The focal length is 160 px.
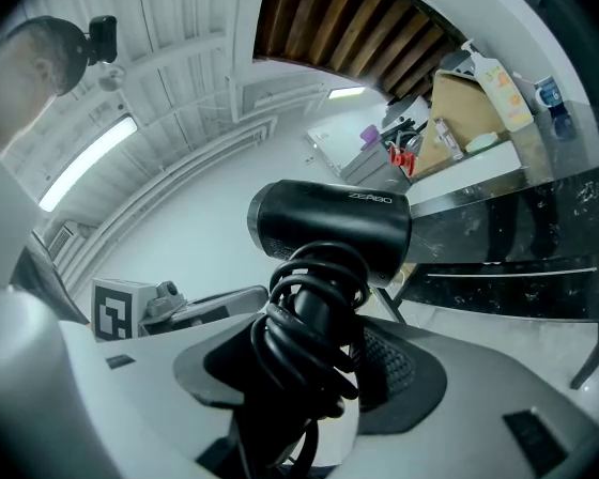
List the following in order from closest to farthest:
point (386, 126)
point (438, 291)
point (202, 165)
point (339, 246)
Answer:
point (339, 246), point (438, 291), point (386, 126), point (202, 165)

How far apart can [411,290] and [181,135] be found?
2.82 meters

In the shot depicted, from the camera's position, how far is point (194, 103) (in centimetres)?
124.0

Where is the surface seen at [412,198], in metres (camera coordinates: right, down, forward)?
(0.386, -0.141, 0.472)

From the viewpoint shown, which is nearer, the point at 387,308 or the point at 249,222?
the point at 249,222

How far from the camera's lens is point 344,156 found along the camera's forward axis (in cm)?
285.1

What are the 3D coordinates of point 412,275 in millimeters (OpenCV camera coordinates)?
(689, 224, 852)

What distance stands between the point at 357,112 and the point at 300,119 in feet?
5.13

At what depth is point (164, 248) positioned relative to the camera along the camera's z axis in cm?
193.5

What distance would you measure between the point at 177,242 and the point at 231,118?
1916 mm

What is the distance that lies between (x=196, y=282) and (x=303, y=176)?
7.583 ft

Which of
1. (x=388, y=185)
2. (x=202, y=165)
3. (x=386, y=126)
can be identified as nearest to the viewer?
(x=388, y=185)

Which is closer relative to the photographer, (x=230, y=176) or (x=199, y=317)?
(x=199, y=317)

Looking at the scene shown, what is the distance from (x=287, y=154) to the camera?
101.92 inches

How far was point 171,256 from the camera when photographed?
76.99 inches

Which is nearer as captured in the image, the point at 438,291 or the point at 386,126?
the point at 438,291

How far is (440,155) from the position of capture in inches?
20.52

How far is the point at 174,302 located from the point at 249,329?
14.1cm

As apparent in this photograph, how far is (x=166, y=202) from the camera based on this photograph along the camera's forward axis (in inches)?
78.61

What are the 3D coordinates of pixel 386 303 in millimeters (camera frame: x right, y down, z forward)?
(474, 353, 785)

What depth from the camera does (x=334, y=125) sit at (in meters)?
2.89

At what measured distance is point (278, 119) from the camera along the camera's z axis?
2.60 meters

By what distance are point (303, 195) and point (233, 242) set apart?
229.8 cm
